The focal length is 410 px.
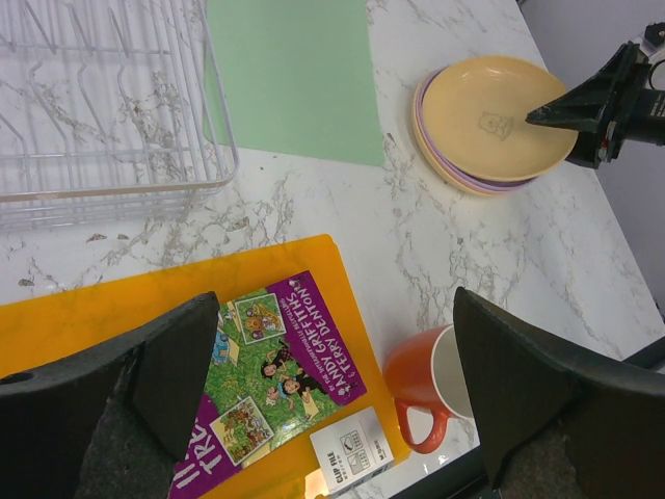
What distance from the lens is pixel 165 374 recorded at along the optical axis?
0.105 meters

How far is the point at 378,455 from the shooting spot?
1.255ft

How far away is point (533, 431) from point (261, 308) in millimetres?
302

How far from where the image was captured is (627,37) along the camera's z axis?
68.6 cm

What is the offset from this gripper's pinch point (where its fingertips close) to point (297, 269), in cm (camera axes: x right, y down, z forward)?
(-4.1, 0.1, 27.3)

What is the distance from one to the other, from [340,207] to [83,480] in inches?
16.01

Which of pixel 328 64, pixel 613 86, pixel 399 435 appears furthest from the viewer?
pixel 328 64

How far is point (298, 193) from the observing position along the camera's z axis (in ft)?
1.476

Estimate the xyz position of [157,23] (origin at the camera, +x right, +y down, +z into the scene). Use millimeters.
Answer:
(-198, -249, 440)

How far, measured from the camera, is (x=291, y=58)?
50.1cm

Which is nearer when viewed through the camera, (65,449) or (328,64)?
(65,449)

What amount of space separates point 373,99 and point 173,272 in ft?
1.112

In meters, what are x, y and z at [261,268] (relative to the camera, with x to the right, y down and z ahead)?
(-0.077, 0.018, 0.407)

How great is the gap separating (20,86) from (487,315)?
0.448 meters

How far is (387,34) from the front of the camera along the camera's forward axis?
587 mm

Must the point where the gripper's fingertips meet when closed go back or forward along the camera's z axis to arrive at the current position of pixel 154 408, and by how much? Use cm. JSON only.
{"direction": "back", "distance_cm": 5.1}

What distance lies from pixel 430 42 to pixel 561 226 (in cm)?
34.7

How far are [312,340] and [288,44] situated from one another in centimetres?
36.7

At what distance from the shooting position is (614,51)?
705 mm

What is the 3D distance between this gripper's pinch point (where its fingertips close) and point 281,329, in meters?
0.230

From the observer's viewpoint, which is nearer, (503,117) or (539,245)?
(503,117)

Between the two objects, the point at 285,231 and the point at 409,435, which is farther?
the point at 285,231

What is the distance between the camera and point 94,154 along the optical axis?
14.64 inches

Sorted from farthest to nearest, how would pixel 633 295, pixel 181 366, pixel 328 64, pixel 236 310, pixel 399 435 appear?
pixel 633 295, pixel 328 64, pixel 399 435, pixel 236 310, pixel 181 366

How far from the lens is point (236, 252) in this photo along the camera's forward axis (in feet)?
1.318

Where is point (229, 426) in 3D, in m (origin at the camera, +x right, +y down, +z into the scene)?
(-0.088, 0.141, 0.324)

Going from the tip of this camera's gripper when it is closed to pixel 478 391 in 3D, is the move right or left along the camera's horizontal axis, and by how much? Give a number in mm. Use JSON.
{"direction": "right", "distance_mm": 43}
